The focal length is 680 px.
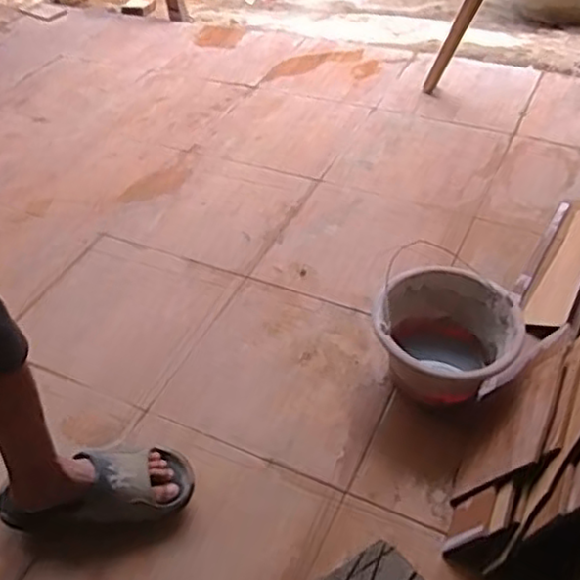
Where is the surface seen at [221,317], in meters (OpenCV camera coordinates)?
(-0.148, 0.059, 1.450)

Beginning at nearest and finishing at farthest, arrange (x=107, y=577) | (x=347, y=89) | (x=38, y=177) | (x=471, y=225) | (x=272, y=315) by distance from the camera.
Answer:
(x=107, y=577)
(x=272, y=315)
(x=471, y=225)
(x=38, y=177)
(x=347, y=89)

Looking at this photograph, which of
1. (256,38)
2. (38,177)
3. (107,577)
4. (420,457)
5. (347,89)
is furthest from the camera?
(256,38)

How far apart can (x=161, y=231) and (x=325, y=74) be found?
90.4 centimetres

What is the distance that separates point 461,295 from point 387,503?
0.420 meters

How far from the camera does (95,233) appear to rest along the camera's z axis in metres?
1.678

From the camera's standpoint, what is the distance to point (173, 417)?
4.091 feet

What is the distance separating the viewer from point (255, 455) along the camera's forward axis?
1.187 metres

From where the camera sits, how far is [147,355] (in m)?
1.381

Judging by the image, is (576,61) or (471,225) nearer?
(471,225)

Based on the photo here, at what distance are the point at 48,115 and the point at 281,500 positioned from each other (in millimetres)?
1573

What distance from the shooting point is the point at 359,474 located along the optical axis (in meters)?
1.154

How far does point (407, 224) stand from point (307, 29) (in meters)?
1.430

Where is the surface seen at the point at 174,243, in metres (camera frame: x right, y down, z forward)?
(-0.280, -0.112, 1.629)

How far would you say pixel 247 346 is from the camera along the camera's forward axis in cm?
138.6

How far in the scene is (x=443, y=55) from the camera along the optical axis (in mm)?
2113

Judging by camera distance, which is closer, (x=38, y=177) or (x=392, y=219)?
(x=392, y=219)

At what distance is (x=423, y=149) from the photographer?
1.867 m

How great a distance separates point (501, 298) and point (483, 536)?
417 millimetres

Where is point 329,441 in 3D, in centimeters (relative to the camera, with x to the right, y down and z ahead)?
(6.8, 26.9, 120.6)

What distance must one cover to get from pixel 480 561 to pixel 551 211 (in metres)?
0.914

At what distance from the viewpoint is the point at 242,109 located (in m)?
2.090

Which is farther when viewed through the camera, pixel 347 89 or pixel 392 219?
pixel 347 89
